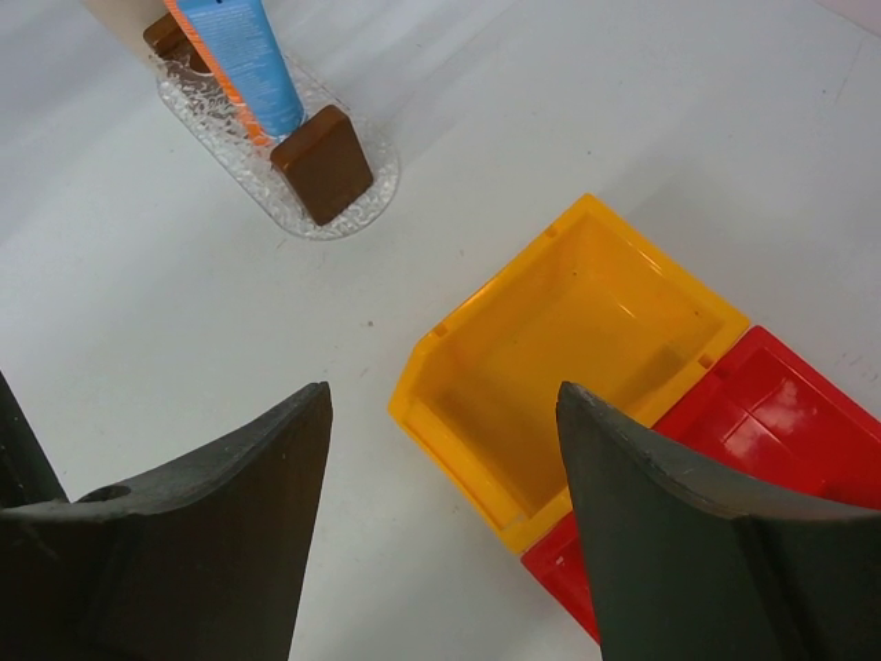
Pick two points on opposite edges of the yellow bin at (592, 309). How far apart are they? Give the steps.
True span: about 18.0 cm
Edge pixels: (447, 473), (663, 255)
Span in the image = sqrt((663 - 447)^2 + (473 - 255)^2) = 307 px
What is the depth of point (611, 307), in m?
0.377
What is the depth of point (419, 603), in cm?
33.5
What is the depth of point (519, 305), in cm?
35.4
